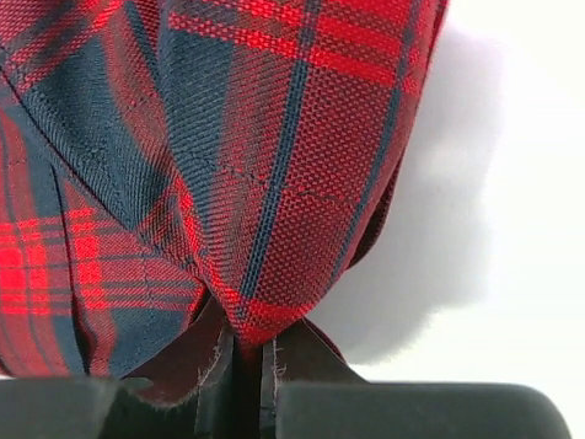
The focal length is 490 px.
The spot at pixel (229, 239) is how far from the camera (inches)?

3.9 in

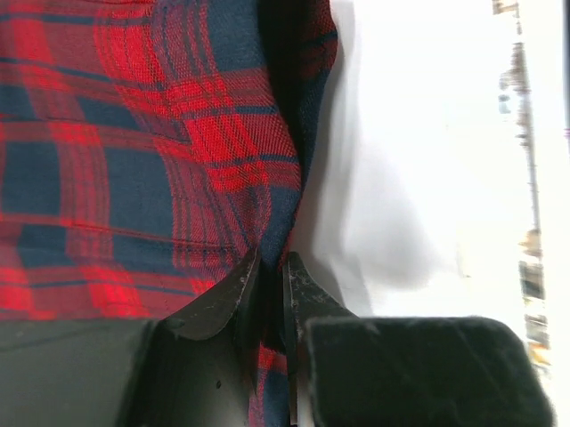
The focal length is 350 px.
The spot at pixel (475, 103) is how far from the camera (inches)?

4.7 in

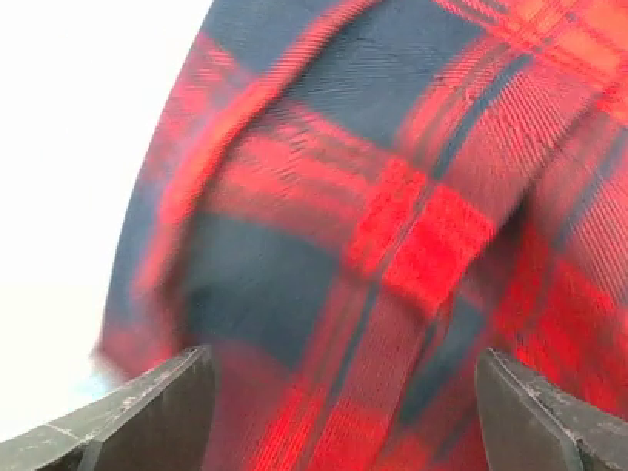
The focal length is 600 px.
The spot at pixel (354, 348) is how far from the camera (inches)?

6.2 in

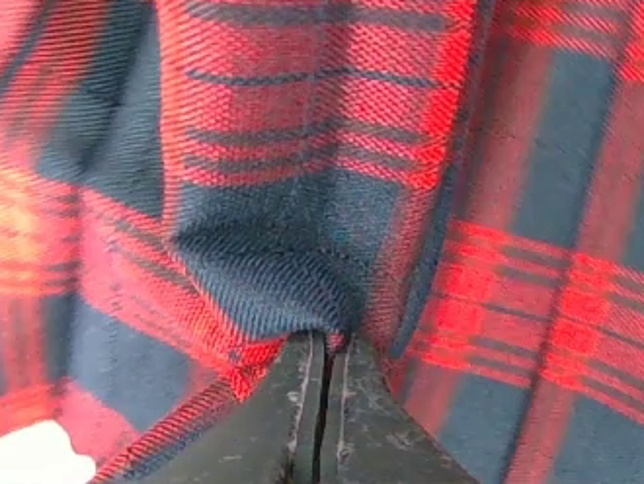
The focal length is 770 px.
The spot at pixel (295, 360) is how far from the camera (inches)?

4.9 in

